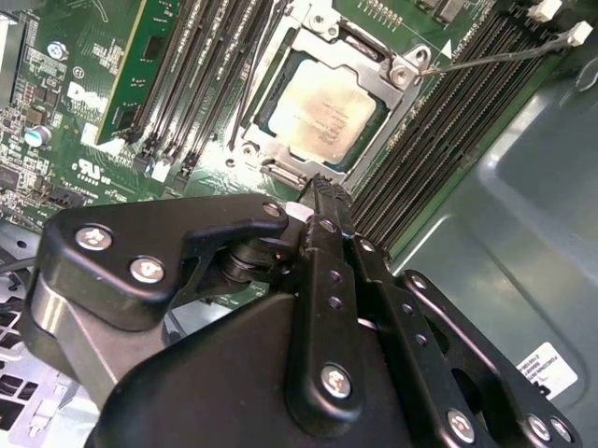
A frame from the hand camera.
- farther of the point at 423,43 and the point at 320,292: point at 423,43
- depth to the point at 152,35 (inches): 5.9
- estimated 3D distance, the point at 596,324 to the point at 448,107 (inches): 4.6
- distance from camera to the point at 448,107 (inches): 7.4
